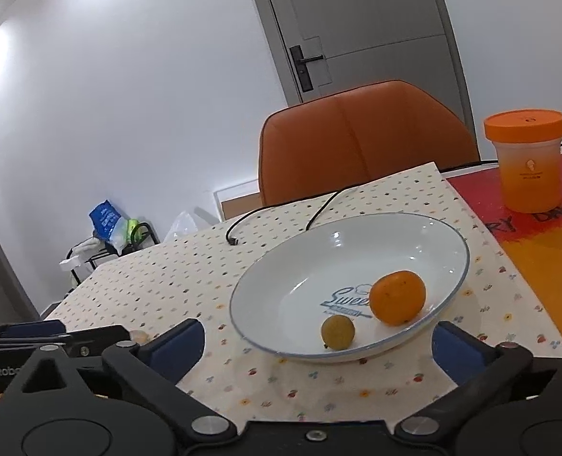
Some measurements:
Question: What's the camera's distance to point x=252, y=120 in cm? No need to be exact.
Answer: Estimated at 179 centimeters.

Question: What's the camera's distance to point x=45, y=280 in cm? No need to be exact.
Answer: Estimated at 248 centimeters.

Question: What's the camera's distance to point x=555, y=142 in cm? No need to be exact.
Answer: Estimated at 30 centimeters.

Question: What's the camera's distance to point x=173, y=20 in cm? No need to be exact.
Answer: Estimated at 162 centimeters.

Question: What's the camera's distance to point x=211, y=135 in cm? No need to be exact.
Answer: Estimated at 185 centimeters.

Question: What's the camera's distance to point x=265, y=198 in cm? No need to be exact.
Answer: Estimated at 68 centimeters.

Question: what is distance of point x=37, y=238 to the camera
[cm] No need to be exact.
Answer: That's 233 centimeters.

